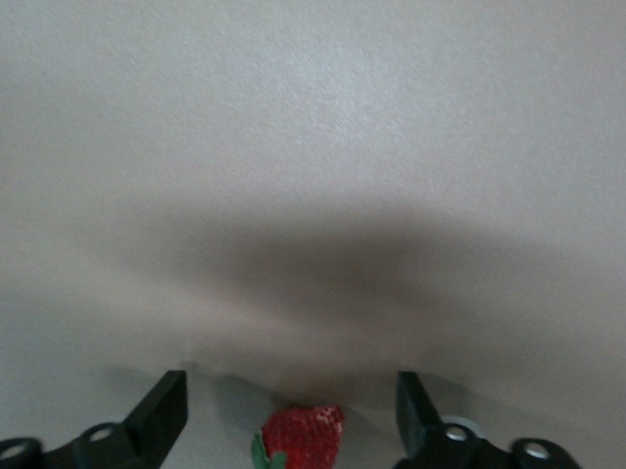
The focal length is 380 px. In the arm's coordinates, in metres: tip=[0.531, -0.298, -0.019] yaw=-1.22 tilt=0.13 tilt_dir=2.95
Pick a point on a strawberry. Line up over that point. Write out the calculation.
Strawberry: pixel (300, 437)
Going straight down, the gripper lands at: (292, 381)
Error right in the image ≈ 0.006 m
Error up in the image ≈ -0.003 m
Image right, in the arm's axes = (cos(yaw), sin(yaw)) = (cos(-1.22), sin(-1.22)) = (0.344, -0.939)
Image up, in the arm's axes = (-sin(yaw), cos(yaw)) = (0.939, 0.344)
Move = error right × image right + error up × image up = 0.006 × (0.344, -0.939) + (-0.003) × (0.939, 0.344) = (-0.001, -0.007) m
New position = tip + move = (0.531, -0.298) + (-0.001, -0.007) = (0.530, -0.305) m
Length of the move = √((-0.001)² + (-0.007)²) = 0.007 m
Lined up already (within 0.02 m)? 0.007 < 0.02, so yes
